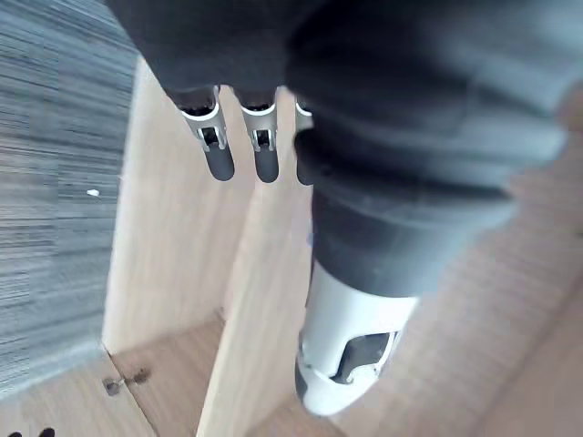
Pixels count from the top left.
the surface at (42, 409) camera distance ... 23 in
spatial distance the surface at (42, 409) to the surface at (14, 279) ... 11 in
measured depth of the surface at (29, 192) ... 20 in
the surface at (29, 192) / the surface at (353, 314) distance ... 27 in
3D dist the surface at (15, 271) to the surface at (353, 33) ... 30 in
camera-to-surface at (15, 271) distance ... 22 in
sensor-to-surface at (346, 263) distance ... 3 in
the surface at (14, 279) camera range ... 22 in
